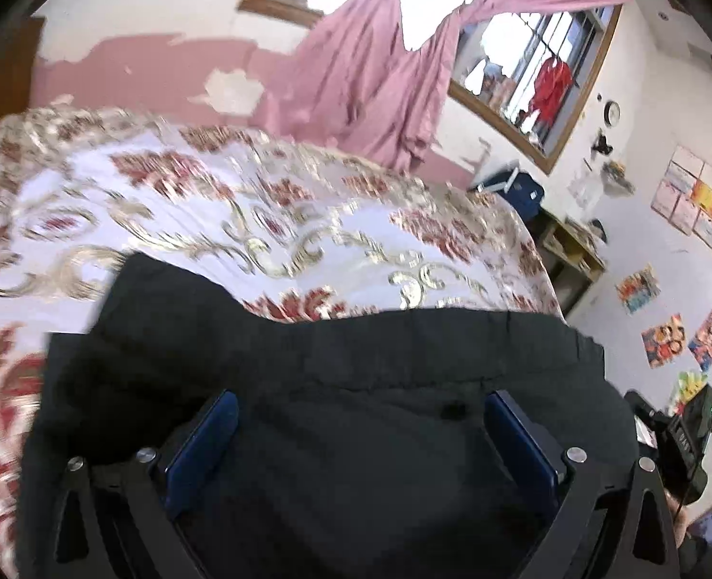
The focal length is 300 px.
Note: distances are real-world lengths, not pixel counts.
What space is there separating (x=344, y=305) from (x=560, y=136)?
5.881ft

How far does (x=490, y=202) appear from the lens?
110.0 centimetres

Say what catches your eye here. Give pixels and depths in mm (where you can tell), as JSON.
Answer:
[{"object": "floral bedspread", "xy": [269, 204]}, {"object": "black garment", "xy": [317, 358], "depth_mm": 120}]

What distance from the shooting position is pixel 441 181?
4.155ft

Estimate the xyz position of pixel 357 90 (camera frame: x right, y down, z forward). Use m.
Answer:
(0.001, -0.704, 0.876)

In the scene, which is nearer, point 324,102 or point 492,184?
point 324,102

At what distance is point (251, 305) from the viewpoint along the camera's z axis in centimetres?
28.3

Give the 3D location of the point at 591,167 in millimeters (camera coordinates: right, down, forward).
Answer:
(1633, -897, 1447)

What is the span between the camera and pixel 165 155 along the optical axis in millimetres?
335

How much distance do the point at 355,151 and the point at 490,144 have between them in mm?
705

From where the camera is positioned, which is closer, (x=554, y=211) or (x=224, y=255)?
(x=224, y=255)

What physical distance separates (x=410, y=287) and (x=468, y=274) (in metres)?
0.11

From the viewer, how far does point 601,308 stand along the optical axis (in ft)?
5.31

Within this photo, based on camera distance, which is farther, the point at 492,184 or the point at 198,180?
the point at 492,184

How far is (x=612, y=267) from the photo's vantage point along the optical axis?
1.57 metres

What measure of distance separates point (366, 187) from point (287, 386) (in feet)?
2.44

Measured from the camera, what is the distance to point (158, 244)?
0.21 metres

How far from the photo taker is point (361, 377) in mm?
115
